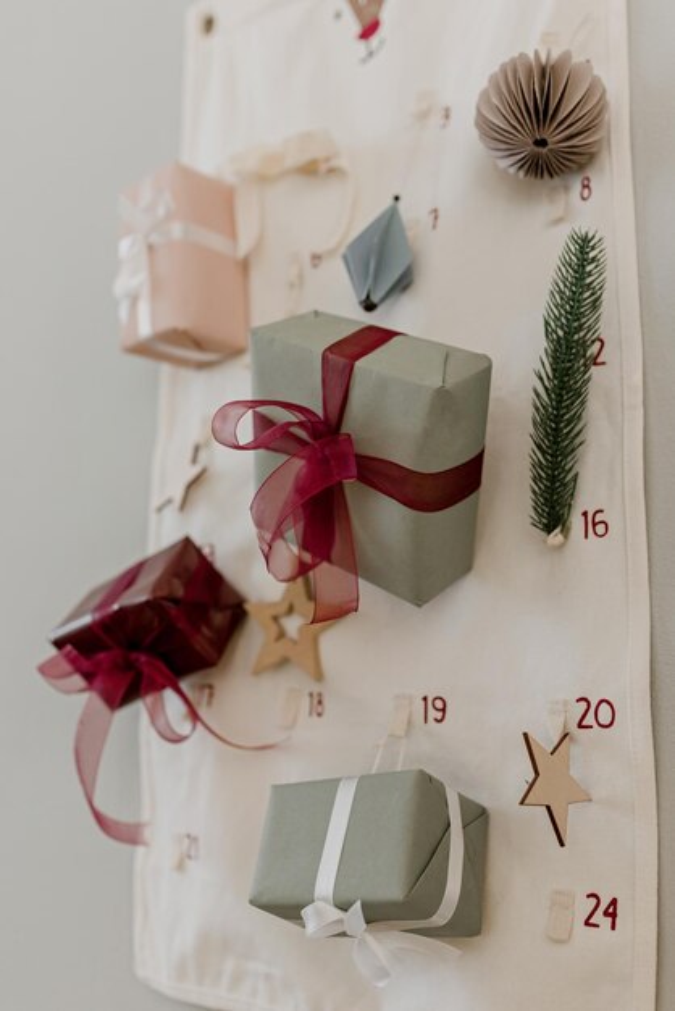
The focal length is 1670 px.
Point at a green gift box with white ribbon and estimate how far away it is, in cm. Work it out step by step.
Position in the image: (373, 859)
Opposite edges: (259, 855), (483, 864)
Size in the image = sqrt((483 - 259)**2 + (864 - 855)**2) = 224 px
Real size ~ 8.2 cm
Distance from the camera = focal length * real size / size in the image = 1670 * 8.2 / 224 = 61.1 cm
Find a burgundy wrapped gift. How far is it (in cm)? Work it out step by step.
Position in the image: (142, 651)
Opposite edges: (88, 800), (194, 545)
Size in the image = sqrt((194 - 88)**2 + (800 - 545)**2) = 276 px
Real size ~ 11.8 cm
Distance from the camera = focal length * real size / size in the image = 1670 * 11.8 / 276 = 71.4 cm
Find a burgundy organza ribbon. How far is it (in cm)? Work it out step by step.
Position in the image: (323, 475)
Opposite edges: (323, 620), (330, 346)
Size in the image = sqrt((330 - 323)**2 + (620 - 346)**2) = 274 px
Real size ~ 10.4 cm
Distance from the camera = focal length * real size / size in the image = 1670 * 10.4 / 274 = 63.4 cm
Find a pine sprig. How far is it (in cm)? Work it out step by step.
Position in the image: (565, 378)
Opposite edges: (546, 533), (582, 230)
Size in the image = sqrt((582 - 546)**2 + (533 - 230)**2) = 305 px
Real size ~ 11.6 cm
Distance from the camera = focal length * real size / size in the image = 1670 * 11.6 / 305 = 63.5 cm
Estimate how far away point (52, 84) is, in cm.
89.3
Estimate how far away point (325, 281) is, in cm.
74.5
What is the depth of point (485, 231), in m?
0.688
